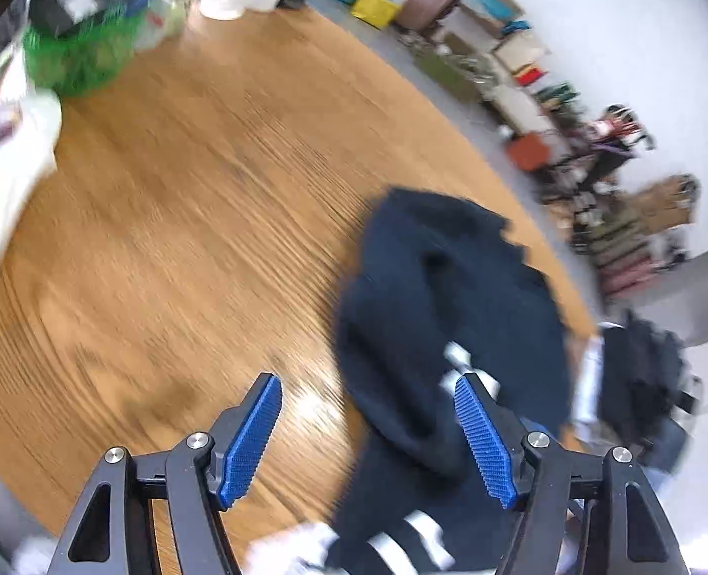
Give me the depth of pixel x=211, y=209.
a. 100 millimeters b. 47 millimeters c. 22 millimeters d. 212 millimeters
d. 212 millimeters
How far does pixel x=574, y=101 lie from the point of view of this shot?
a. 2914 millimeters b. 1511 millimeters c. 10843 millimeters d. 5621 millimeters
b. 1511 millimeters
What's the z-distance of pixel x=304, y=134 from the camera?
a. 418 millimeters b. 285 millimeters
b. 285 millimeters
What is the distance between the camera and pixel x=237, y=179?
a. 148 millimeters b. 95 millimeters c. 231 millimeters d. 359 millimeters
c. 231 millimeters
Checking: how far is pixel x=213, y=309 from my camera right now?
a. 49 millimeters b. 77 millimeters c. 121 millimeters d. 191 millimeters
d. 191 millimeters
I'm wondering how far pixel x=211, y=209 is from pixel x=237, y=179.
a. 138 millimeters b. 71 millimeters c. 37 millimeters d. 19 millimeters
c. 37 millimeters
